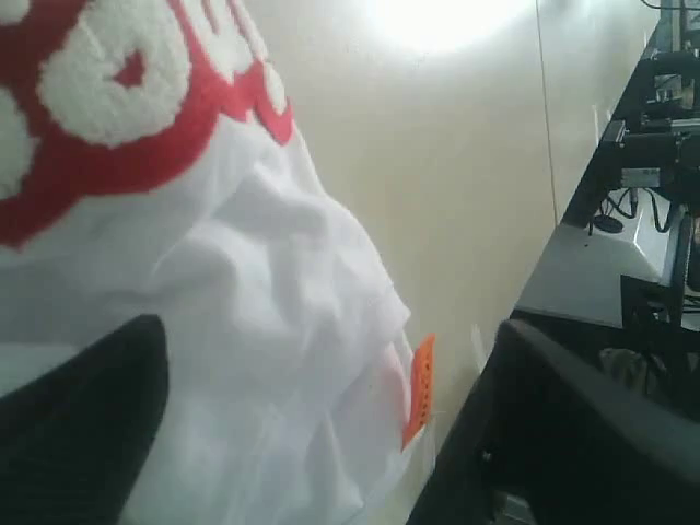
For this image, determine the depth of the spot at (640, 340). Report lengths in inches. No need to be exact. roughly 52 inches
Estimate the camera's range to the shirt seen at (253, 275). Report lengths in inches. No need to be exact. roughly 6 inches
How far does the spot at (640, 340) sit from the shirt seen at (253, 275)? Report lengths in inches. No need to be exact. roughly 54 inches
